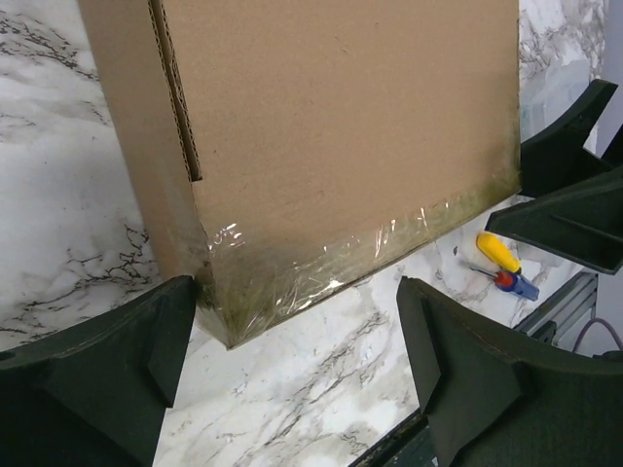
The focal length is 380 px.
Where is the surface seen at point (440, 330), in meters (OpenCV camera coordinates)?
(0.035, 0.025, 0.105)

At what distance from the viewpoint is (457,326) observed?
9.4 centimetres

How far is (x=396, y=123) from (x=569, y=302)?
2.004 ft

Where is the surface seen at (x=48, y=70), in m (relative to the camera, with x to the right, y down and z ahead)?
(-0.104, -0.066, 0.148)

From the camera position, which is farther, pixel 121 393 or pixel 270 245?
pixel 270 245

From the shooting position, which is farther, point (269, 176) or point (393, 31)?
point (393, 31)

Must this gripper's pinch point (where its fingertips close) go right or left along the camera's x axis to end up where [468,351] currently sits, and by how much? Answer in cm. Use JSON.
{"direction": "right", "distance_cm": 4.2}

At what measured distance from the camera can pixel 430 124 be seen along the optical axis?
0.680ft

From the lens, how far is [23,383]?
6.1cm

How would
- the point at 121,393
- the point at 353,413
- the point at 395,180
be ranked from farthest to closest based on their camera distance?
1. the point at 353,413
2. the point at 395,180
3. the point at 121,393

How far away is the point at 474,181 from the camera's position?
0.25 meters

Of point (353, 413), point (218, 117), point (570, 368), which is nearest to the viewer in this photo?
point (570, 368)

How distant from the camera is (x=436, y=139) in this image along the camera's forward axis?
21.3 cm

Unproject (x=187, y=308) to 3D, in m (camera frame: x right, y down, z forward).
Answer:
(-0.046, 0.026, 0.138)

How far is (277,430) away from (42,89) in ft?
0.74

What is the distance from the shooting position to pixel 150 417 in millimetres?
108

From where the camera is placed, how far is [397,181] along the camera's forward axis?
0.639 ft

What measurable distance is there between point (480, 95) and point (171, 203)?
19.9 centimetres

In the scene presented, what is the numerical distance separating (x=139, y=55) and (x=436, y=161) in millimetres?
157

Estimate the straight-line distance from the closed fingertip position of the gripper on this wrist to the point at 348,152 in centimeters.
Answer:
6.5

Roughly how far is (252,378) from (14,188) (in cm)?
15.6

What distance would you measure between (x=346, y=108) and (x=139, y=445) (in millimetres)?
142

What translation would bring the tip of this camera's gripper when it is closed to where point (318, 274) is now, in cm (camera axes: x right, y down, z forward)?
(0.9, -0.3, 1.8)

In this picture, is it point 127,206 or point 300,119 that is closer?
point 300,119

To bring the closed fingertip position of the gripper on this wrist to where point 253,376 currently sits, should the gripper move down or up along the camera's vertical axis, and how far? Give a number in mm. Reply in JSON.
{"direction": "down", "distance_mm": 65}

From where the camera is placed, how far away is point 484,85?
239 mm

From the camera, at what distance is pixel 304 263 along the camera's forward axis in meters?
0.16
